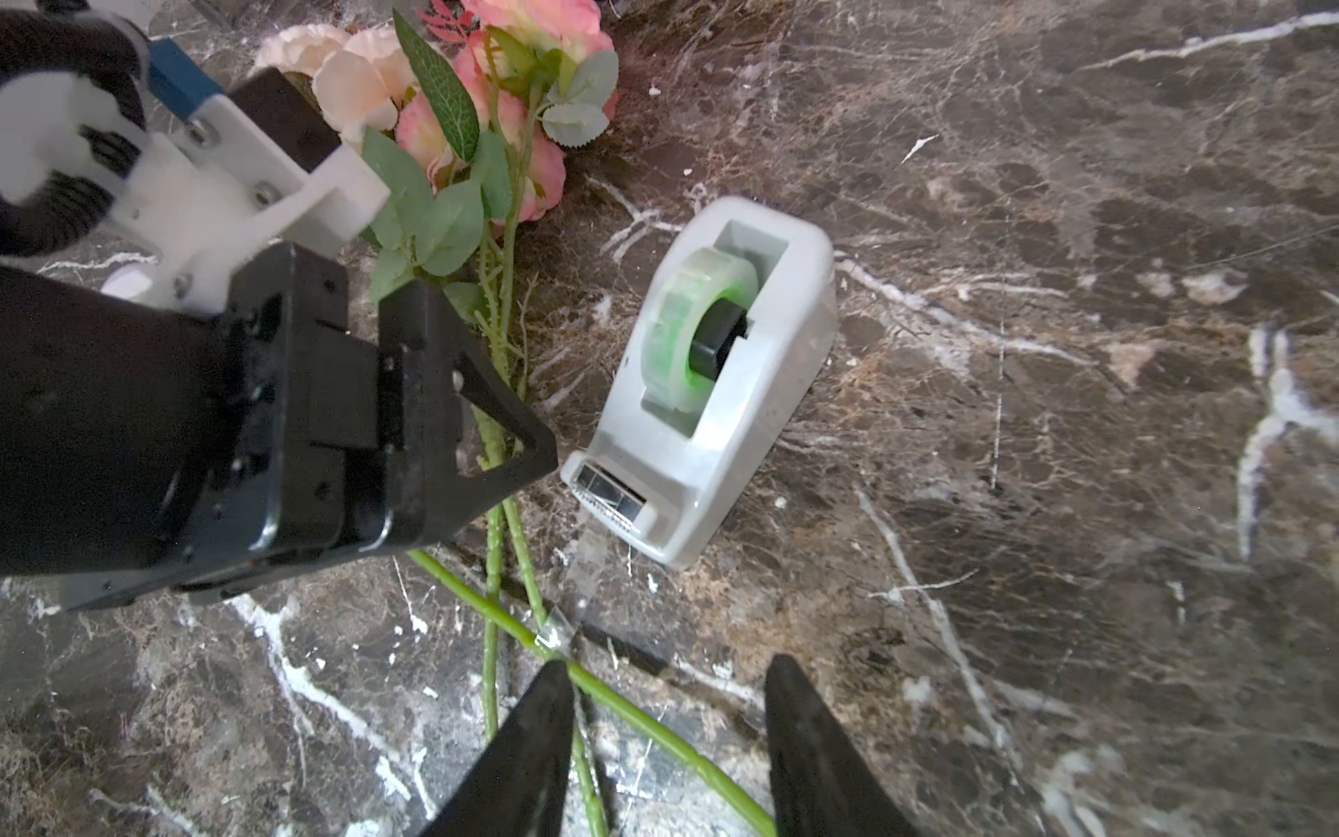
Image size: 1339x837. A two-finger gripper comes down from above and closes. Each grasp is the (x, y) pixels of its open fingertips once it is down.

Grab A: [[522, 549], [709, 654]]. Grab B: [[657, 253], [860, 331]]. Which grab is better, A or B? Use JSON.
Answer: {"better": "B", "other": "misses"}

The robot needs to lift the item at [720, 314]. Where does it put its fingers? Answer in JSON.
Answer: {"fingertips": [[614, 329], [792, 434]]}

